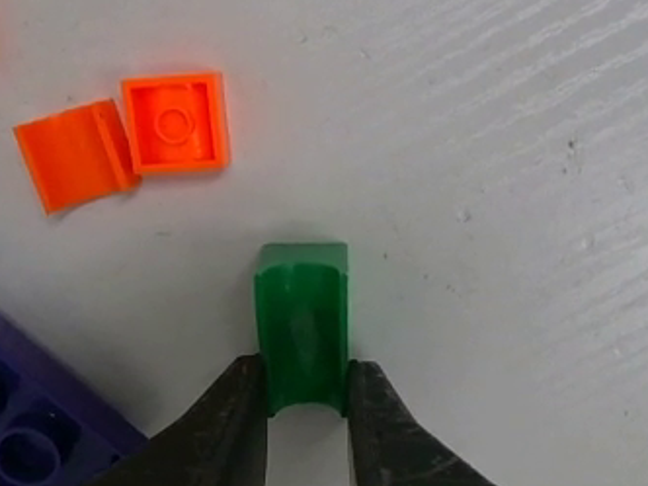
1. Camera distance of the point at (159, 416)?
~15.2cm
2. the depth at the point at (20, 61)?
~13.6cm
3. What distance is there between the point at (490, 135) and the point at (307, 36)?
~3.7cm
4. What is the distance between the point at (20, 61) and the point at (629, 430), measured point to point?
~13.5cm
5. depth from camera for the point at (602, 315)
~14.4cm
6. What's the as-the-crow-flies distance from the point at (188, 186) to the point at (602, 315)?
~8.2cm
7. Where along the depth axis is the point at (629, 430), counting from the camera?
~15.0cm
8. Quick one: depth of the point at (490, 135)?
~13.7cm
